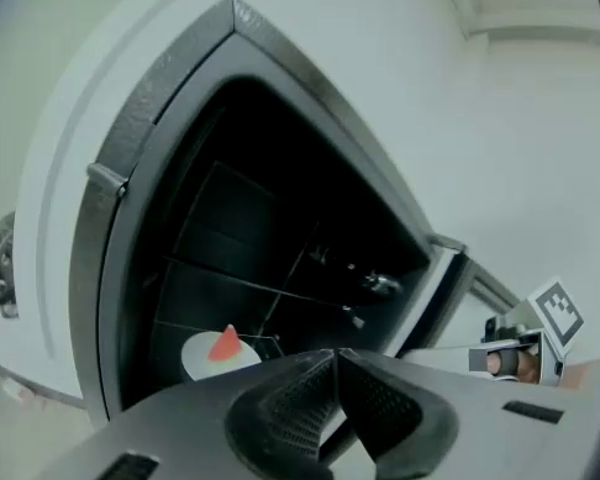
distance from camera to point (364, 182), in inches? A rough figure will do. Approximately 6 in
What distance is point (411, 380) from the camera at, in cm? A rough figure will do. Approximately 6 cm
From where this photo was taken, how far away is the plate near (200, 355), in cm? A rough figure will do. Approximately 29 cm
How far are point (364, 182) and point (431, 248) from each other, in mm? Approximately 184 mm
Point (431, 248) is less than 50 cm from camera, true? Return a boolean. True
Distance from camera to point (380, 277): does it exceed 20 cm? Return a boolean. True
